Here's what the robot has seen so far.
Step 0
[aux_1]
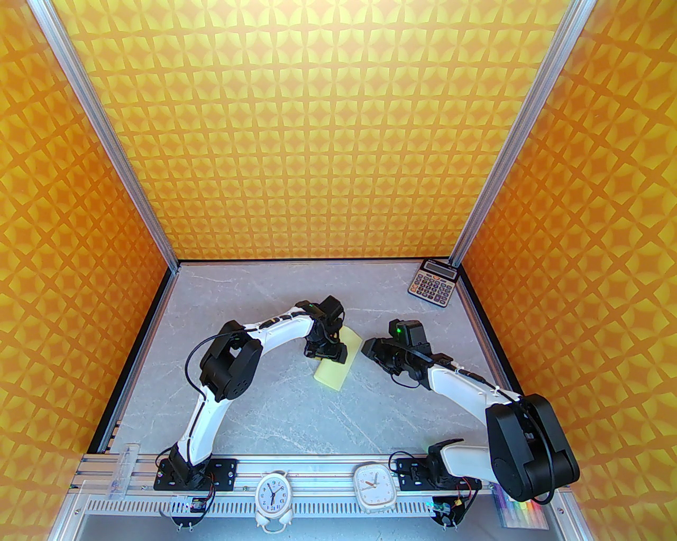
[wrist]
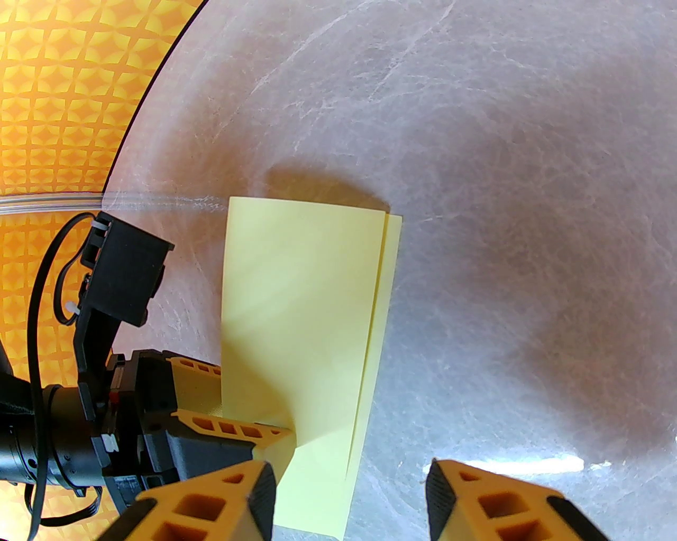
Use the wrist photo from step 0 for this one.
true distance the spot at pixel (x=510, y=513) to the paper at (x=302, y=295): 0.123 m
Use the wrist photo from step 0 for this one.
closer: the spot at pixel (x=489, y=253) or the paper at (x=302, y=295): the spot at pixel (x=489, y=253)
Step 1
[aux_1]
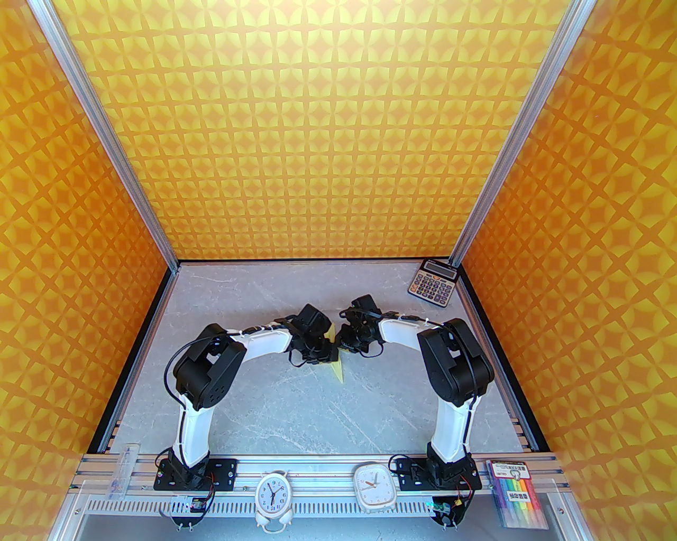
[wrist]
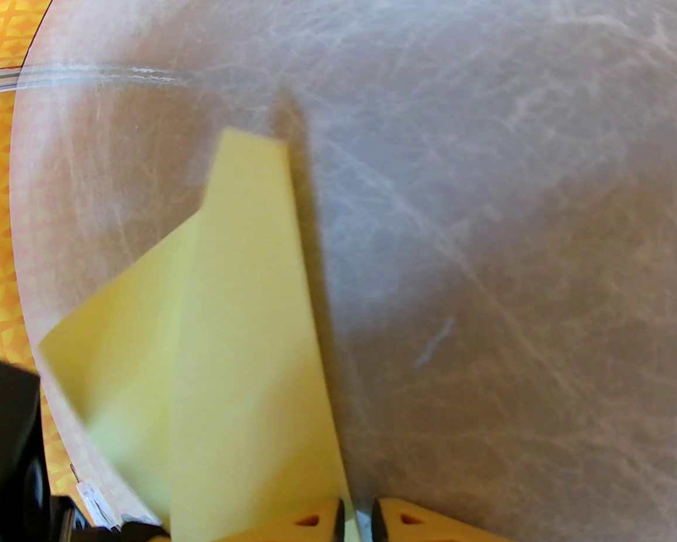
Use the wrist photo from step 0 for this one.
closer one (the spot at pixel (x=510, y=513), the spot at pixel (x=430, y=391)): the spot at pixel (x=510, y=513)
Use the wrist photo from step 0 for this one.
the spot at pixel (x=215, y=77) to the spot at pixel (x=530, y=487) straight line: 0.331 m
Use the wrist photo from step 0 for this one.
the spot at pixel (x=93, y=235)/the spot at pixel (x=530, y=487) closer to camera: the spot at pixel (x=530, y=487)
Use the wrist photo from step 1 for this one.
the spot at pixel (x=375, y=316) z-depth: 0.074 m
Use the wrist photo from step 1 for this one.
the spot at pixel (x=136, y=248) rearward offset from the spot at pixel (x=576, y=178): 0.080 m
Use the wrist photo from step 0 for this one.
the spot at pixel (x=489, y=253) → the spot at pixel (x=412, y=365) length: 0.054 m
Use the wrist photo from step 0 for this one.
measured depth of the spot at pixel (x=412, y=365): 0.137 m
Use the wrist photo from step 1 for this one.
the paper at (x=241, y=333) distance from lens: 0.087 m
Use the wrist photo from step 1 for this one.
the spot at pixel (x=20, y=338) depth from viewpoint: 0.468 m
